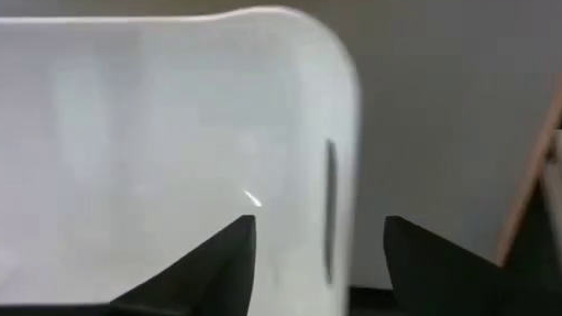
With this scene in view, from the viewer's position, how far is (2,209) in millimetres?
204

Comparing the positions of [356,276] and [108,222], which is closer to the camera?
[108,222]

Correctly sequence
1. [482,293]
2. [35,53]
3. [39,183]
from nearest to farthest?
[482,293] → [35,53] → [39,183]

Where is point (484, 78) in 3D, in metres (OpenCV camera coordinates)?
(0.118, -0.046, 0.204)

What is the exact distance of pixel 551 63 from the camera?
0.20 meters

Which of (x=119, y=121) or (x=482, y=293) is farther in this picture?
(x=119, y=121)

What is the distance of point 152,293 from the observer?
2.39 inches

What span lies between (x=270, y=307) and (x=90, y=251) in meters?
0.12

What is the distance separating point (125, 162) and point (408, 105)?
0.17 meters

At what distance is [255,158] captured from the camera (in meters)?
0.21

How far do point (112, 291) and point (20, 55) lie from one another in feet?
0.50

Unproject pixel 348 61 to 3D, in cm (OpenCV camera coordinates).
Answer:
(3.7, -5.3, 19.5)

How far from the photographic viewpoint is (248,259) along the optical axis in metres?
0.09

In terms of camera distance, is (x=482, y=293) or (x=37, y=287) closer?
(x=482, y=293)

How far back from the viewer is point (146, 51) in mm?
183

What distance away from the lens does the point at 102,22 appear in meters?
0.17

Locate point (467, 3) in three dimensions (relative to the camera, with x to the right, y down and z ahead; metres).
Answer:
(0.100, -0.082, 0.189)

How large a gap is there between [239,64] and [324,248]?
0.13 m

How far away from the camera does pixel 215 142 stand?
0.21 meters

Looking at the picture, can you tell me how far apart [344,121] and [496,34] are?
3.77 inches

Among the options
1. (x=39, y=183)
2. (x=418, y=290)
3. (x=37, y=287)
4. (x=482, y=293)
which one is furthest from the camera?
(x=37, y=287)

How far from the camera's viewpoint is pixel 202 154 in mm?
209

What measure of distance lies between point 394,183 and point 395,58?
7.7 centimetres
